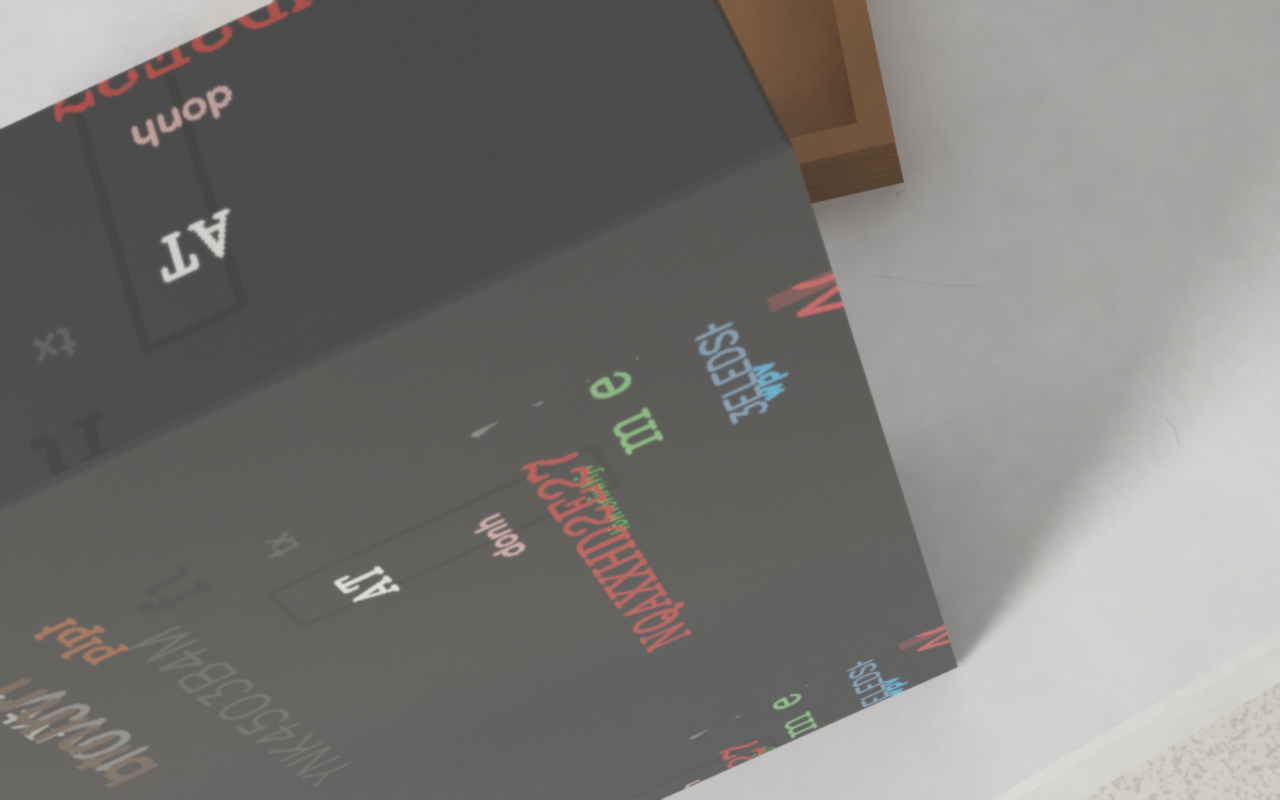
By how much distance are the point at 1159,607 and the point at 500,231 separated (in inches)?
8.73

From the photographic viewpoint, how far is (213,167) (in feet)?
0.947

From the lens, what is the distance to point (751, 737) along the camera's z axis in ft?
1.435

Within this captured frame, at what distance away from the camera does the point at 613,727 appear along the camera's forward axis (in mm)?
407

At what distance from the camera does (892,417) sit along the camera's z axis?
47.6 cm

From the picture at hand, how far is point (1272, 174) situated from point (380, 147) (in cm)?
26.7

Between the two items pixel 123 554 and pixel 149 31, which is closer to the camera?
pixel 123 554

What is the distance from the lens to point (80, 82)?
57.8 centimetres

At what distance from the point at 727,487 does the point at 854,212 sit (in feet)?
0.577

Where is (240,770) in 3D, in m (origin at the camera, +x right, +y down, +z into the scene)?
(-0.069, 0.064, 0.363)

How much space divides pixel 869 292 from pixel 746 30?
82mm

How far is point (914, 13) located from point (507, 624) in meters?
0.234

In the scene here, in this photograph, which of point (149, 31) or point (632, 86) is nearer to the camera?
point (632, 86)

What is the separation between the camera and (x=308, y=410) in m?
0.279

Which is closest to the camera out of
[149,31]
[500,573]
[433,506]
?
[433,506]

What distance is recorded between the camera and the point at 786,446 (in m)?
0.336

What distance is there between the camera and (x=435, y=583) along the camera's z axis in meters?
0.332

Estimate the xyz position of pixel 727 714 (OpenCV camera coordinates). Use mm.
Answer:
(17, 63, 422)

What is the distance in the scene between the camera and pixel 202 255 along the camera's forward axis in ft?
0.927

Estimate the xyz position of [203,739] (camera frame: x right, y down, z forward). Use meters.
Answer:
(-0.072, 0.056, 0.349)

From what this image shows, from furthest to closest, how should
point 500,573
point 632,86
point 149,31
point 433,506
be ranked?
point 149,31
point 500,573
point 433,506
point 632,86

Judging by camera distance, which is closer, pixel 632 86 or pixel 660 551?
pixel 632 86

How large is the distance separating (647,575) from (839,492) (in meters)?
0.035
